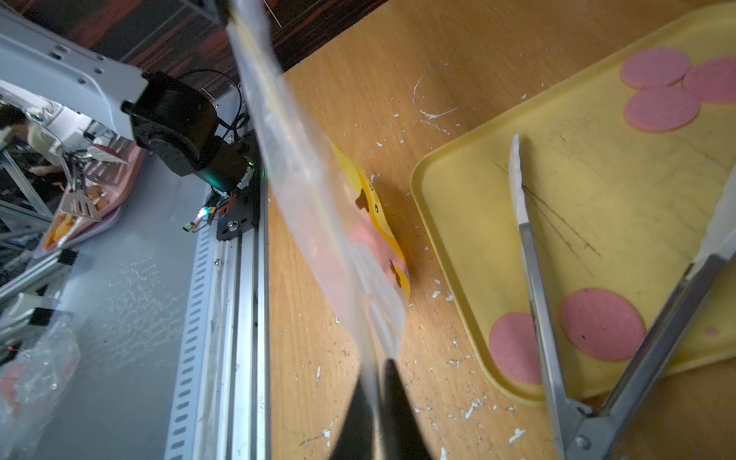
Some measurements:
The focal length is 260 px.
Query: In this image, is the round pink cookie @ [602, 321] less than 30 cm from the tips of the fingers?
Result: yes
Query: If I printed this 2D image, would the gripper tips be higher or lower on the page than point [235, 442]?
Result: higher
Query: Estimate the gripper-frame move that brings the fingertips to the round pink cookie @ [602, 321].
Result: 15.1 cm right, 4.1 cm down, 6.5 cm forward
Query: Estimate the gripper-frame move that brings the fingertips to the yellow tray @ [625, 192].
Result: 19.1 cm right, 2.2 cm up, 12.6 cm forward
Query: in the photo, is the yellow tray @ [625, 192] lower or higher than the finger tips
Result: higher
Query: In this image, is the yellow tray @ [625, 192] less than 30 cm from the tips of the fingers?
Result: yes
